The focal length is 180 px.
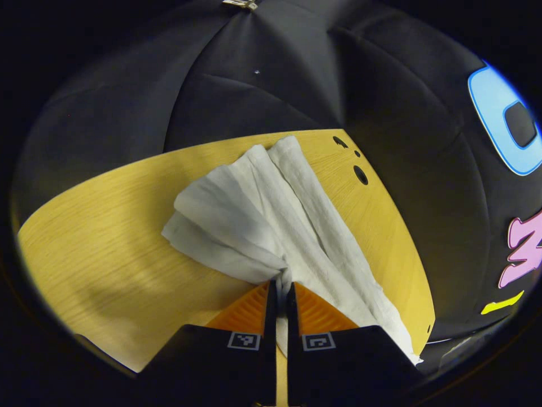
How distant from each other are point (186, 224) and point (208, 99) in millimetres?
438

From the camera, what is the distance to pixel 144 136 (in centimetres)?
33.7

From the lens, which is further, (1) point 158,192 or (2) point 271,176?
(2) point 271,176

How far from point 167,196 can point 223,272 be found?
0.07 meters

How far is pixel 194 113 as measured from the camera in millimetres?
394

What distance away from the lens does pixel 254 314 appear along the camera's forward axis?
0.08m

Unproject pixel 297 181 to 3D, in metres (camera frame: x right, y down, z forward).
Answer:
(0.030, -0.028, 0.200)

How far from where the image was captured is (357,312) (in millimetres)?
157

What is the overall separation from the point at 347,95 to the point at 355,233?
0.43m

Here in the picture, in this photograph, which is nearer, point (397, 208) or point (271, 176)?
point (271, 176)

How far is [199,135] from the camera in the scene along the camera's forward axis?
44.3 centimetres

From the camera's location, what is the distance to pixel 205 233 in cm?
11.9

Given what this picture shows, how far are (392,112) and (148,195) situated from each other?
49.8cm

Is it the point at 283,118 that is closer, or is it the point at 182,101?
the point at 182,101

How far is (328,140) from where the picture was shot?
347mm

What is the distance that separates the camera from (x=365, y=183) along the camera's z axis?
0.36 meters

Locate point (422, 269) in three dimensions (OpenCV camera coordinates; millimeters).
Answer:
(483, 243, 390)
